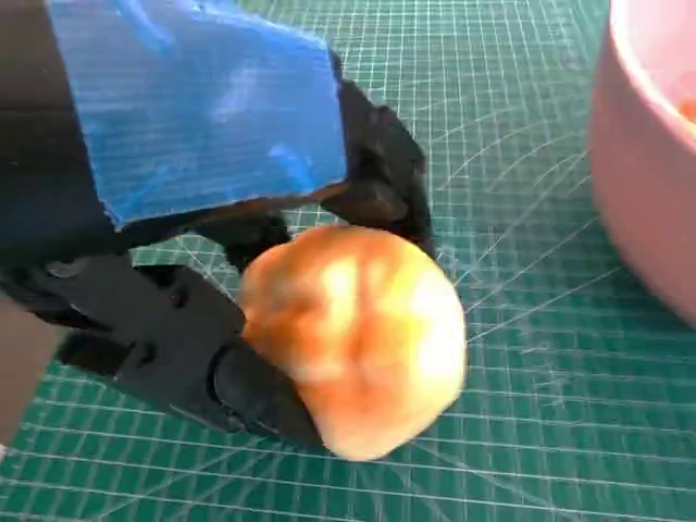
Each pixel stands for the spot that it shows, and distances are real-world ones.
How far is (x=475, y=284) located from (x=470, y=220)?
3.7 cm

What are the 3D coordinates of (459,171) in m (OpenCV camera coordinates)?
(0.061, -0.050, 0.232)

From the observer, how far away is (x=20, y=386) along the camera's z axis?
177 millimetres

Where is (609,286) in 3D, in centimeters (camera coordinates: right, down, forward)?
(11.7, 1.0, 18.8)

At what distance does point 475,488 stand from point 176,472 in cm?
10.8

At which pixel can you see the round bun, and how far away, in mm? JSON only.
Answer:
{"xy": [353, 338], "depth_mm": 104}

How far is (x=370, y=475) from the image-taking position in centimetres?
15.2

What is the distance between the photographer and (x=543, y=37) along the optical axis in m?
0.300

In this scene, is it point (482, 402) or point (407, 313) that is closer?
point (407, 313)

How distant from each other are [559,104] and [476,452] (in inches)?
8.41

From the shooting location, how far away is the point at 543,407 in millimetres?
162

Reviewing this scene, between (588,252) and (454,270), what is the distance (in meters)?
0.064

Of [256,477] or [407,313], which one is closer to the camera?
[407,313]

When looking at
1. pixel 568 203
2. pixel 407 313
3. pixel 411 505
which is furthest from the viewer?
pixel 568 203

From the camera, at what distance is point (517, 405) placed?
16.3 centimetres

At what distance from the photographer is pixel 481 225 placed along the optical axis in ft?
0.693

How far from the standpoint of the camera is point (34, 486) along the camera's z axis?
0.156 meters

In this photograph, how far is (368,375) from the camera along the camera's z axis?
0.334 ft
